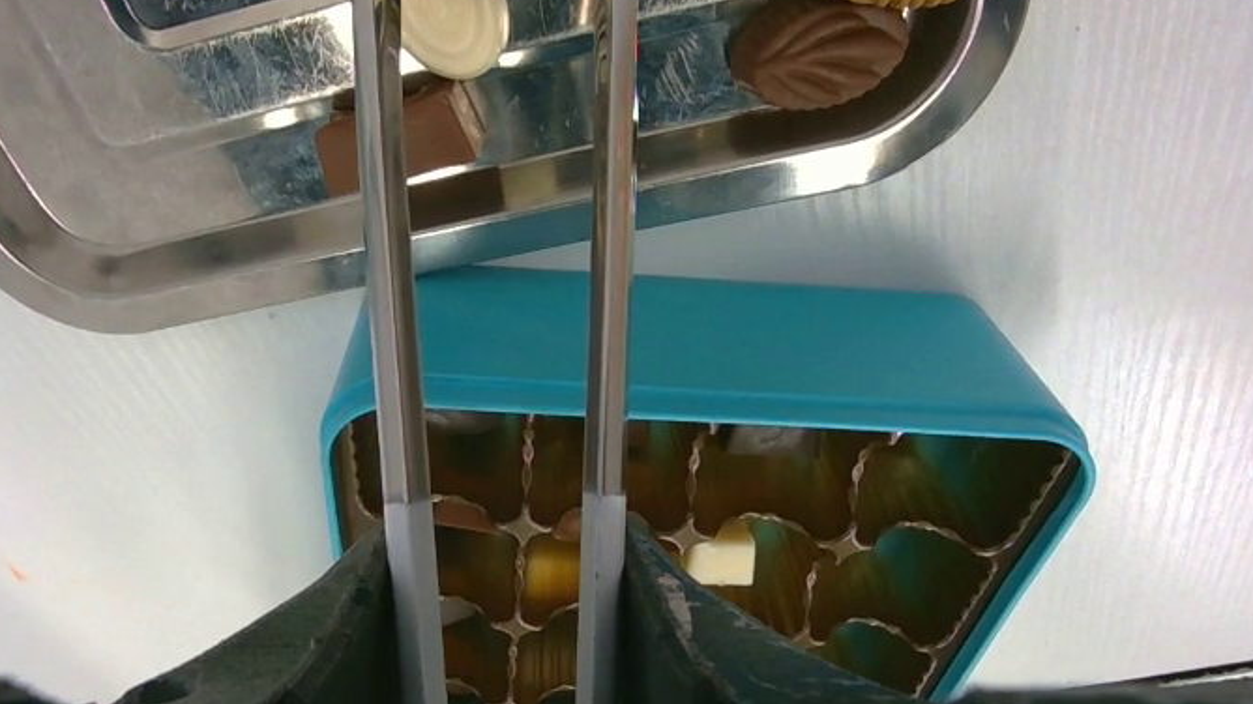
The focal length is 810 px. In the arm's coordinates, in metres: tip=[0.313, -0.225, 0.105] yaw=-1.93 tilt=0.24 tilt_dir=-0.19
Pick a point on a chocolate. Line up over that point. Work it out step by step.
Chocolate: pixel (823, 45)
Going straight down, the gripper lands at: (515, 410)
Error right in the image: about 0.064 m
Error up in the image: about 0.067 m
Image right, in the arm's axes = (cos(yaw), sin(yaw)) = (cos(-1.93), sin(-1.93)) = (-0.352, -0.936)
Image up, in the arm's axes = (-sin(yaw), cos(yaw)) = (0.936, -0.352)
Move = error right * image right + error up * image up = 0.064 * (-0.352, -0.936) + 0.067 * (0.936, -0.352) = (0.040, -0.083) m
Target = tip + move = (0.313, -0.225) + (0.040, -0.083) = (0.353, -0.308) m
Length of the move = sqrt(0.040^2 + (-0.083)^2) = 0.092 m
Lined up already (within 0.02 m)? 0.092 >= 0.02, so no
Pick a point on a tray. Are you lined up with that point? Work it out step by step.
Tray: pixel (94, 107)
Going straight down, the gripper lands at: (515, 410)
Error right in the image: about -0.104 m
Error up in the image: about 0.050 m
Image right, in the arm's axes = (cos(yaw), sin(yaw)) = (cos(-1.93), sin(-1.93)) = (-0.352, -0.936)
Image up, in the arm's axes = (-sin(yaw), cos(yaw)) = (0.936, -0.352)
Move = error right * image right + error up * image up = -0.104 * (-0.352, -0.936) + 0.050 * (0.936, -0.352) = (0.083, 0.080) m
Target = tip + move = (0.313, -0.225) + (0.083, 0.080) = (0.396, -0.145) m
Length of the move = sqrt(0.083^2 + 0.080^2) = 0.115 m
Lined up (within 0.02 m)? 0.115 >= 0.02, so no
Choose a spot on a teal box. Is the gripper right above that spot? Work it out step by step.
Teal box: pixel (860, 472)
Going straight down, the gripper lands at: (515, 410)
Error right in the image: about 0.089 m
Error up in the image: about -0.032 m
Image right, in the arm's axes = (cos(yaw), sin(yaw)) = (cos(-1.93), sin(-1.93)) = (-0.352, -0.936)
Image up, in the arm's axes = (-sin(yaw), cos(yaw)) = (0.936, -0.352)
Move = error right * image right + error up * image up = 0.089 * (-0.352, -0.936) + (-0.032) * (0.936, -0.352) = (-0.061, -0.072) m
Target = tip + move = (0.313, -0.225) + (-0.061, -0.072) = (0.252, -0.297) m
Length of the move = sqrt((-0.061)^2 + (-0.072)^2) = 0.094 m
Lined up (within 0.02 m)? 0.094 >= 0.02, so no
